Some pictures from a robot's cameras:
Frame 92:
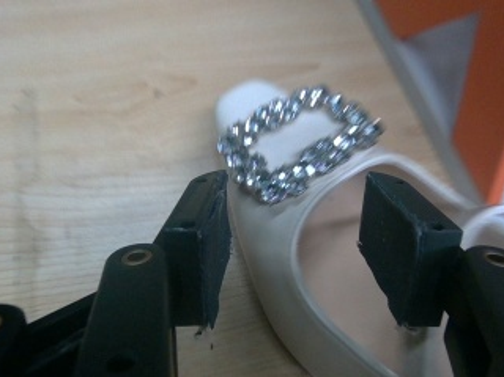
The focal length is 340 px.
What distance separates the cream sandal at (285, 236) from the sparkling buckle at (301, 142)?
The distance of the cream sandal at (285, 236) from the sparkling buckle at (301, 142) is about 34 mm.

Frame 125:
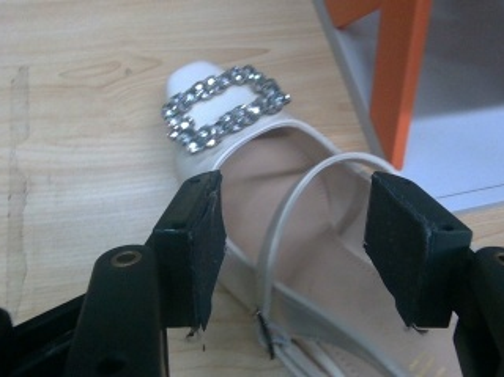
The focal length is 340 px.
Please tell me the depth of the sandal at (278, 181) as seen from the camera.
The z-distance from the camera to the sandal at (278, 181) is 171 mm.

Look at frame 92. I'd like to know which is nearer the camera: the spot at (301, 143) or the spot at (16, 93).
Comparing how far the spot at (301, 143) and the spot at (16, 93) are from the camera, the nearer is the spot at (301, 143).

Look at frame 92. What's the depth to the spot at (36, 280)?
In camera coordinates, the spot at (36, 280) has a depth of 140 mm.

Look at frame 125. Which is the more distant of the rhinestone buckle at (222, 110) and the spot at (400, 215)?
Comparing how far the rhinestone buckle at (222, 110) and the spot at (400, 215) are from the camera, the farther is the rhinestone buckle at (222, 110).

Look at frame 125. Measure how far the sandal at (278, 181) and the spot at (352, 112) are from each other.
distance from the sandal at (278, 181) to the spot at (352, 112) is roughly 84 mm

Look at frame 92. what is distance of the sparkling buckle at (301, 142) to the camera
The estimated depth of the sparkling buckle at (301, 142) from the camera is 113 mm.

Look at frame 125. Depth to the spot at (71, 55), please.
The distance between the camera and the spot at (71, 55) comes out to 223 mm.

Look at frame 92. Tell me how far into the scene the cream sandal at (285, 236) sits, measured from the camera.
The camera depth at the cream sandal at (285, 236) is 96 mm.

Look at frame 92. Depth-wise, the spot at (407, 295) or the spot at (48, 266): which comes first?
Checking the spot at (407, 295) against the spot at (48, 266), the one with less depth is the spot at (407, 295).

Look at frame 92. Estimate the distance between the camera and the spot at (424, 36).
Judging by eye, the spot at (424, 36) is 202 mm from the camera.

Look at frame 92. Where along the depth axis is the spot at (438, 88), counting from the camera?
Looking through the camera, the spot at (438, 88) is about 185 mm away.

